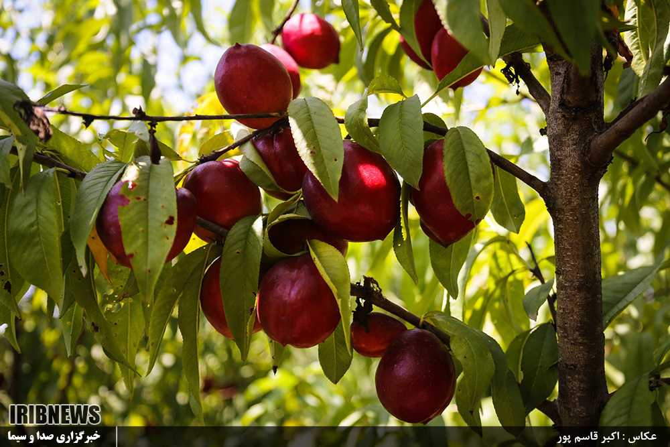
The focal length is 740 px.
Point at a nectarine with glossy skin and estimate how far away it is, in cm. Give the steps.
Position in the image: (438, 200)
Opposite edges: (426, 148), (447, 246)
Size in pixels = √((447 − 426)² + (246 − 148)²) = 100 px
Actual size ≈ 6.7 cm
Distance from the camera = focal length × actual size / size in pixels = 740 × 6.7 / 100 = 49.6 cm
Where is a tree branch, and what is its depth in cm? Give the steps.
Position in the image: (357, 288)
Opposite edges: (15, 151), (554, 405)
Size in pixels = √((554 − 15)² + (405 − 151)²) = 596 px
Actual size ≈ 44.6 cm
Distance from the camera = focal length × actual size / size in pixels = 740 × 44.6 / 596 = 55.4 cm
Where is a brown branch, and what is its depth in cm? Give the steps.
Position in the image: (153, 118)
Opposite edges: (33, 106), (286, 116)
Size in pixels = √((286 − 33)² + (116 − 106)²) = 253 px
Actual size ≈ 16.1 cm
Distance from the camera = focal length × actual size / size in pixels = 740 × 16.1 / 253 = 47.1 cm
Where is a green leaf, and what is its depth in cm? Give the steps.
Position in the image: (191, 334)
Opposite edges: (192, 259), (200, 422)
Size in pixels = √((200 − 192)² + (422 − 259)²) = 163 px
Actual size ≈ 11.4 cm
Distance from the camera = focal length × actual size / size in pixels = 740 × 11.4 / 163 = 51.8 cm
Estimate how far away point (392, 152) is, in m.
0.472
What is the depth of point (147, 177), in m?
0.450
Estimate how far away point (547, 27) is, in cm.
38.9
